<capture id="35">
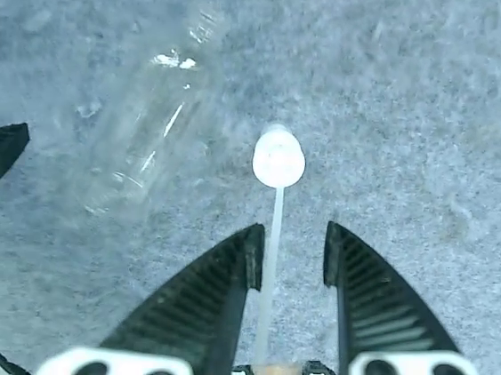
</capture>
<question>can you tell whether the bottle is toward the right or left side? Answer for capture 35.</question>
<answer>left</answer>
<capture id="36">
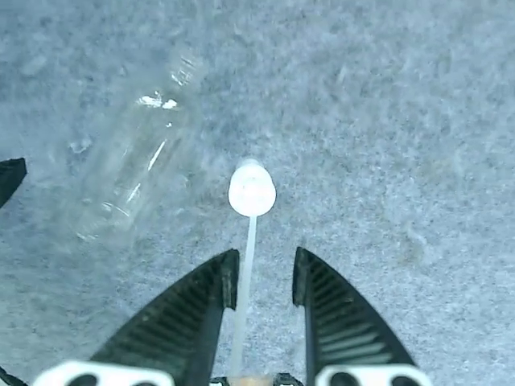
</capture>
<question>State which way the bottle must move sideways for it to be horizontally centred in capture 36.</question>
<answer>right</answer>
